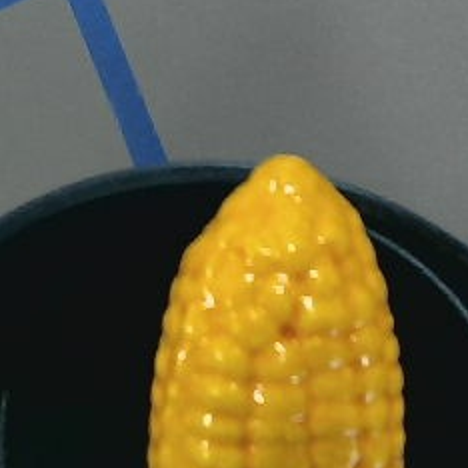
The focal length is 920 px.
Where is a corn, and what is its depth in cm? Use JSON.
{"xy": [281, 413], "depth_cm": 13.9}
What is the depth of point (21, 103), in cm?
28.0
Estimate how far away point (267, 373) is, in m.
0.14
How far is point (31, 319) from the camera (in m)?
0.27
